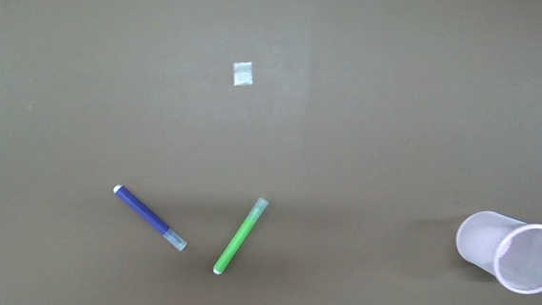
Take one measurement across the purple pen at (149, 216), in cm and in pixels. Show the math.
Real size ≈ 13.3 cm
Edge pixels: (115, 186), (184, 247)
Size in pixels = √((184 − 115)² + (247 − 186)²) = 92 px
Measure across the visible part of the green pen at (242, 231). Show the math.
Real size ≈ 13.3 cm
Edge pixels: (215, 273), (264, 199)
Size in pixels = √((264 − 215)² + (273 − 199)²) = 89 px
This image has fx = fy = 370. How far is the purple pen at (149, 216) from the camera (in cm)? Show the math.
Depth = focal length × real size / size in pixels = 370 × 13.3 / 92 = 53.5 cm
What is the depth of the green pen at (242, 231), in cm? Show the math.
Depth = focal length × real size / size in pixels = 370 × 13.3 / 89 = 55.3 cm
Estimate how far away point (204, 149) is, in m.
0.527
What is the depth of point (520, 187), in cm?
52.8
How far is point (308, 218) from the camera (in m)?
0.544
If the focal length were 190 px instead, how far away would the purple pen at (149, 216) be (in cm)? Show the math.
Depth = focal length × real size / size in pixels = 190 × 13.3 / 92 = 27.5 cm
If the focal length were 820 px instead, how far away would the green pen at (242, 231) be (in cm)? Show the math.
Depth = focal length × real size / size in pixels = 820 × 13.3 / 89 = 122.5 cm
